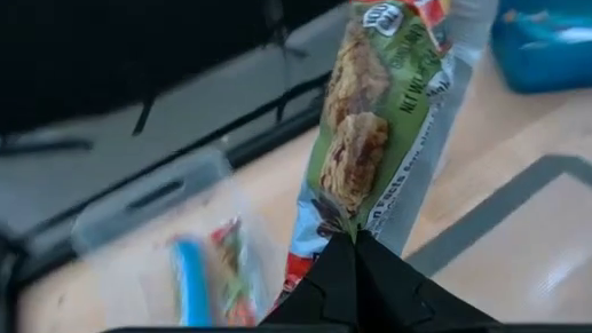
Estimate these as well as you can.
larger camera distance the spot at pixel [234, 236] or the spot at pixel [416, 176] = The spot at pixel [234, 236]
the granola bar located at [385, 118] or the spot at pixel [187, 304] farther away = The spot at pixel [187, 304]
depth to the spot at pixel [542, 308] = 27.1 cm
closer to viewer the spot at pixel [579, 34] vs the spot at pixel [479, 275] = The spot at pixel [479, 275]
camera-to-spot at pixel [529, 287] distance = 28.3 cm
